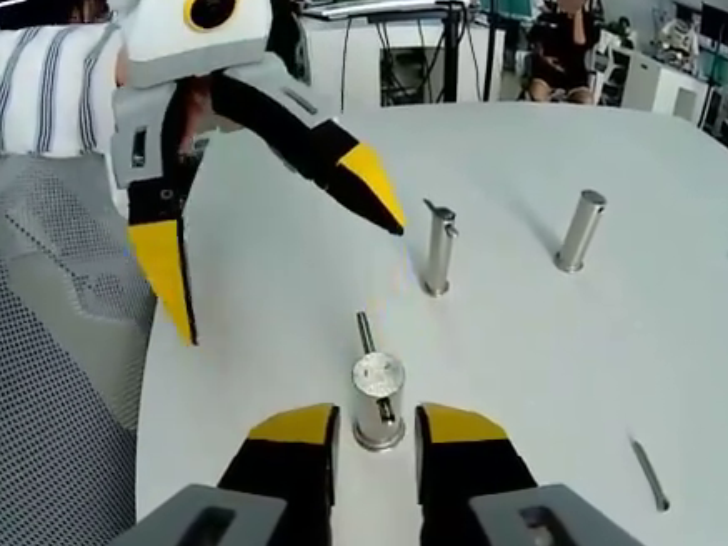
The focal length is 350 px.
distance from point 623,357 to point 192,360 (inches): 11.1
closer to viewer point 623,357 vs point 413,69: point 623,357
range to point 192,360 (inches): 8.0
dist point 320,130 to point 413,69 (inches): 103.3
